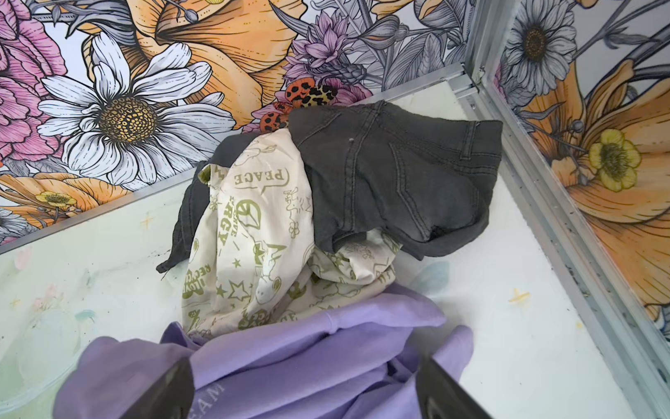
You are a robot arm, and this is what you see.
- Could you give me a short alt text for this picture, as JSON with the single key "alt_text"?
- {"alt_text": "Crumpled clothes piled on a pale surface in front of a colorful floral backdrop"}
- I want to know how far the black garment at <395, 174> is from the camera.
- The black garment at <395, 174> sits about 29.1 cm away.
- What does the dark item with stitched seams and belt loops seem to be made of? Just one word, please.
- Denim
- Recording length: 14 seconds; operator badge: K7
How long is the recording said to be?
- The recording is said to be 14 seconds long.
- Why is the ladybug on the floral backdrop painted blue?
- It's actually red-orange with black spots.
